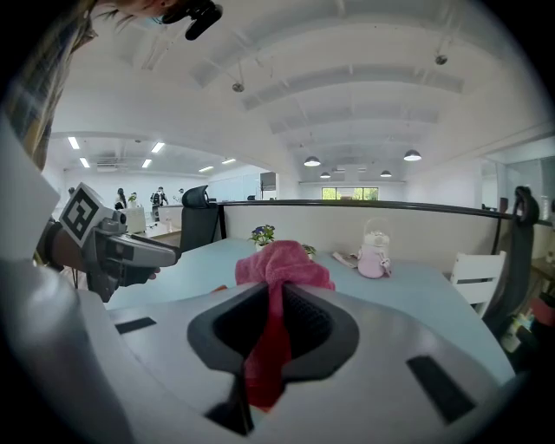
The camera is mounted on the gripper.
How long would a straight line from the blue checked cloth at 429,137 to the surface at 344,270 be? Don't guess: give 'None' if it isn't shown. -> None
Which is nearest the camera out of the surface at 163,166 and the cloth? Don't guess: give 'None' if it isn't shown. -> The cloth
